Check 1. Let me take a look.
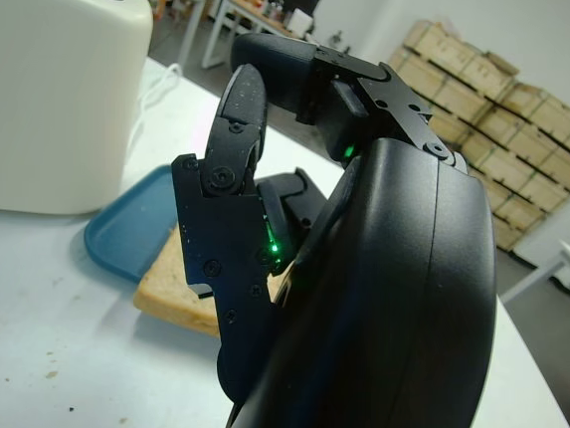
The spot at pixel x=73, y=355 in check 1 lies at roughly 0.176 m from the camera.
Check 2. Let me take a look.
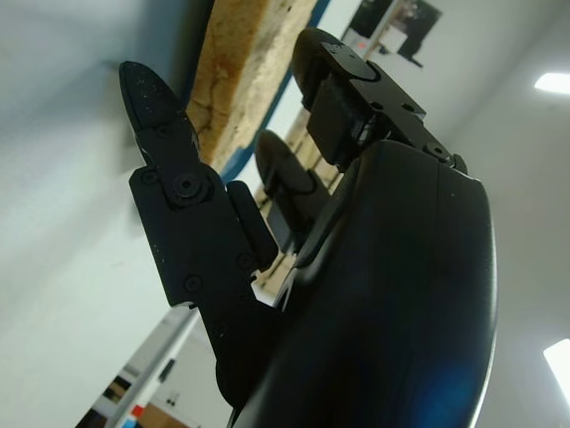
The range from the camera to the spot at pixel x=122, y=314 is 0.282 m.
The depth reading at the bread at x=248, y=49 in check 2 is 0.105 m.
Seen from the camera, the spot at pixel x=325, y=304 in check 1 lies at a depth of 0.056 m.
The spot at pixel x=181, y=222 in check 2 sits 0.075 m from the camera.
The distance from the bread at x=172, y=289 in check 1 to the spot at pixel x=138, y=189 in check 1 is 0.125 m.
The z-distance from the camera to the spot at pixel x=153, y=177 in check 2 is 0.077 m.
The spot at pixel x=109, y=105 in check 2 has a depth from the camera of 0.100 m.
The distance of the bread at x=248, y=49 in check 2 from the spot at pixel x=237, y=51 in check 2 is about 0.004 m.
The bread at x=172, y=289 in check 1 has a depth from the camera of 0.212 m.
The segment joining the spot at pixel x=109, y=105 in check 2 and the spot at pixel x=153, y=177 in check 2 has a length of 0.044 m.
